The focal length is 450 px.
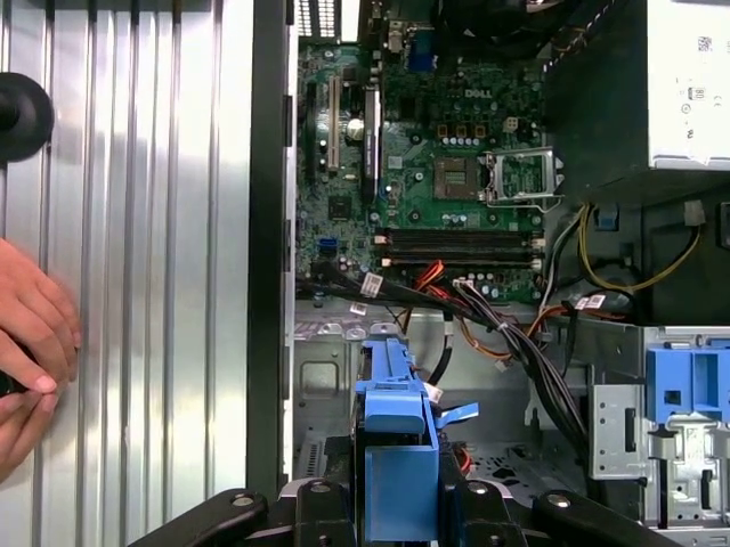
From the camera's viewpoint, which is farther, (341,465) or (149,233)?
(149,233)

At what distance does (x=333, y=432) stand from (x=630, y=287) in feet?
0.974

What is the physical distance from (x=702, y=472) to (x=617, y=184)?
0.682ft

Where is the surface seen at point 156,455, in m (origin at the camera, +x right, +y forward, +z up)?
(-0.196, 0.427, -0.169)

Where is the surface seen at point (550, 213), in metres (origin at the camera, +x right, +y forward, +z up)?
(0.186, 0.447, 0.064)

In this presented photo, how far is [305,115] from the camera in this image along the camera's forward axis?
419mm

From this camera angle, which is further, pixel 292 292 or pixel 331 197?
pixel 331 197

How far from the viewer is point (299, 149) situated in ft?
1.384

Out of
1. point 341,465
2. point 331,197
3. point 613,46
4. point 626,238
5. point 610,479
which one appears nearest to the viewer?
point 341,465

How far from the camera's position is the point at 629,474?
0.944ft

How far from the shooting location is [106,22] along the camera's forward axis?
0.434 metres

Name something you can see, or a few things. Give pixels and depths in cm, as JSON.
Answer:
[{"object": "blue rail", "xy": [396, 438], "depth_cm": 13.1}]

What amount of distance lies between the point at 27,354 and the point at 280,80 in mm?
320

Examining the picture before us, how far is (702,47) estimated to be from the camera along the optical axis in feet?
1.001

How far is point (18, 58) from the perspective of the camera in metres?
0.426

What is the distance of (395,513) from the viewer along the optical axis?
0.415 feet

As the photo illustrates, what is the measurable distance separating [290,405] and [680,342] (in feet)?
0.824

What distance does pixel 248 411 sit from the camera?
26.1 cm
